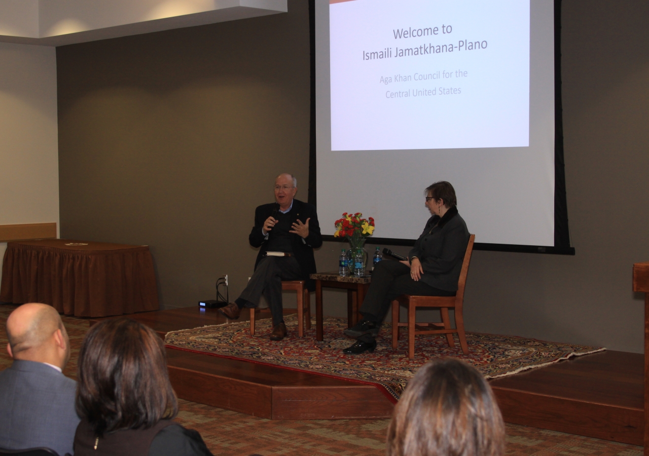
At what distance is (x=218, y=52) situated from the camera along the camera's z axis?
688 centimetres

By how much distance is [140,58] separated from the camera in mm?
7496

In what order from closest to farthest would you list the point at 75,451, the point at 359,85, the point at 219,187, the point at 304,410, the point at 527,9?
the point at 75,451, the point at 304,410, the point at 527,9, the point at 359,85, the point at 219,187

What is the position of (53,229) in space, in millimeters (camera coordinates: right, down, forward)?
(-3258, 15, 8289)

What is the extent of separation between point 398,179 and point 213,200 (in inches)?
87.8

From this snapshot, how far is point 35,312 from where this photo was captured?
1858mm

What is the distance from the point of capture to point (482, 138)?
16.7 feet

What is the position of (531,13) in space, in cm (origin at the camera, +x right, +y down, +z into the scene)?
(145, -151, 484)

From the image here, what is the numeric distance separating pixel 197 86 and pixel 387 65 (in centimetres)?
238

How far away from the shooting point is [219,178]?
6.94 metres

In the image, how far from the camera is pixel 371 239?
5828 mm

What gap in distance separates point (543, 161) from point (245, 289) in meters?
2.37

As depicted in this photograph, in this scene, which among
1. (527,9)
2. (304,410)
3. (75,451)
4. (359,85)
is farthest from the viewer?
(359,85)

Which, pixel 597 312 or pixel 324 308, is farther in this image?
pixel 324 308

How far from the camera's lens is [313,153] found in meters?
6.14

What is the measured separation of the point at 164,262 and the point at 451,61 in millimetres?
3881

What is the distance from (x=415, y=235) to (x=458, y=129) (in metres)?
0.92

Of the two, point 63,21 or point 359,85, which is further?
point 63,21

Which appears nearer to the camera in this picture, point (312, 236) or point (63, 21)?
point (312, 236)

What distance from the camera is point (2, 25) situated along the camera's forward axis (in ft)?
24.0

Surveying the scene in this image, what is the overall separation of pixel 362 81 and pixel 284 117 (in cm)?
104

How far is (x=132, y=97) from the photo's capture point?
300 inches

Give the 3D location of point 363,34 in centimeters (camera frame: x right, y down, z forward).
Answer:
(32, -159, 566)
